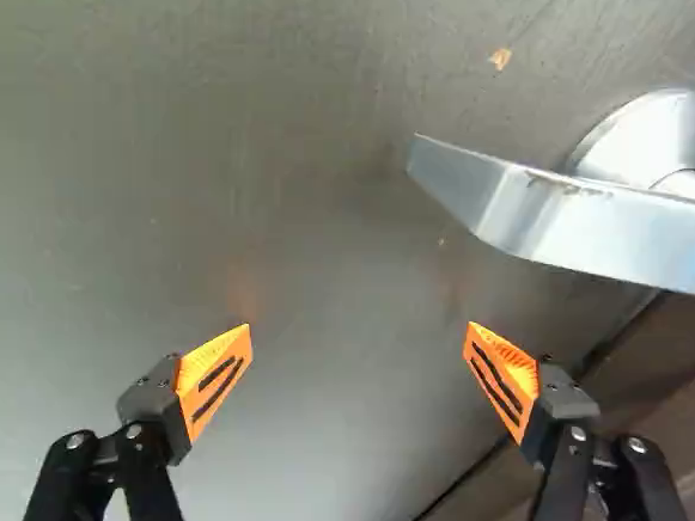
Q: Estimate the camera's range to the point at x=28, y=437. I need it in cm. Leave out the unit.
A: 19.2
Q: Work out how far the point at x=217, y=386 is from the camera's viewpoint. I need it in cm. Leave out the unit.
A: 14.3
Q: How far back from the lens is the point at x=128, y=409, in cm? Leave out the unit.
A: 10.6
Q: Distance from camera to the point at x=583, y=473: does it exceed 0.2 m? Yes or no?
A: no
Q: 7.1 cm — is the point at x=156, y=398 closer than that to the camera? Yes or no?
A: no
